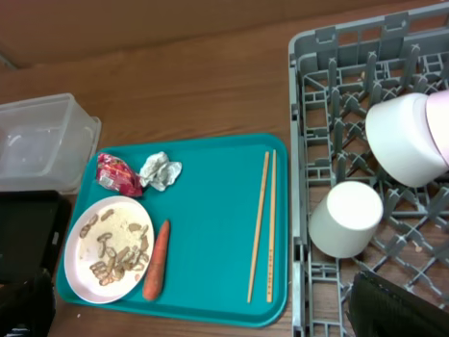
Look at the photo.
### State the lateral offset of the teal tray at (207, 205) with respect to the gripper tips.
0.7 centimetres right.

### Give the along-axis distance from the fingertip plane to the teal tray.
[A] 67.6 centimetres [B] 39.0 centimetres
B

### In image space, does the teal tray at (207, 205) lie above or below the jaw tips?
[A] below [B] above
B

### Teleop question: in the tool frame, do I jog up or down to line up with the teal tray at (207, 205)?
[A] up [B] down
B

